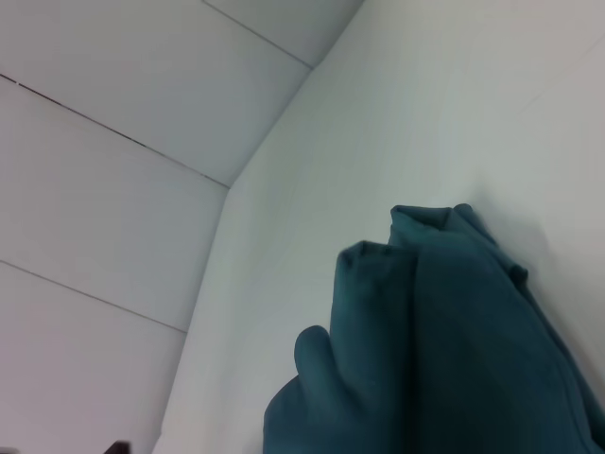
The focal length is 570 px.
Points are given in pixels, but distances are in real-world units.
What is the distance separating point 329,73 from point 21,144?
0.61 m

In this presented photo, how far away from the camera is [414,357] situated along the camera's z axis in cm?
32.9

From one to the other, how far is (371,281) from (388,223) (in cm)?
17.3

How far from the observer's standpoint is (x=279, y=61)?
106.0cm

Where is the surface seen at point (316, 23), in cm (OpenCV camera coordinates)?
(1.4, -35.9, 100.0)

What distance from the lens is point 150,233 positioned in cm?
117.3

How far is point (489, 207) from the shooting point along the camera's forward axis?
390 millimetres

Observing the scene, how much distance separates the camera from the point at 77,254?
3.534 feet

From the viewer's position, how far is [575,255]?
11.94 inches

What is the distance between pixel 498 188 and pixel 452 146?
0.308 ft

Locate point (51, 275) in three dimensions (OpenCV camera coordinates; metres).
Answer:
(-0.461, 0.082, 1.036)

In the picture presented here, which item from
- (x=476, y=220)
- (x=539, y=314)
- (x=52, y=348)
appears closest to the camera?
(x=539, y=314)

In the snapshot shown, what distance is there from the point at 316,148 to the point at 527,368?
0.59 meters

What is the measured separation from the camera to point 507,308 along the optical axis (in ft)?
1.01

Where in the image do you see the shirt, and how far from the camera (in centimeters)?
(444, 350), 31.8 centimeters

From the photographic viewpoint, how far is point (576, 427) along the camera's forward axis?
0.25 metres

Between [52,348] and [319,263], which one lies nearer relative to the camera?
[319,263]

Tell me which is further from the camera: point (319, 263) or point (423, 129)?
point (319, 263)
